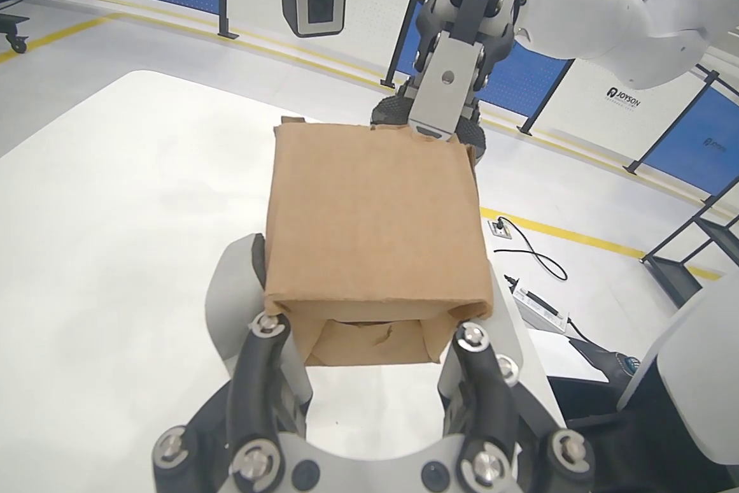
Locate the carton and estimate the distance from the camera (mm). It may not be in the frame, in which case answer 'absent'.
column 372, row 220, 104 millimeters
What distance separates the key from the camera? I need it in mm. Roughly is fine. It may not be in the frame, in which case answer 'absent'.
absent
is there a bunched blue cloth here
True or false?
False.
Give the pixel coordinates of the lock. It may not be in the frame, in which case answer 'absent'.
absent
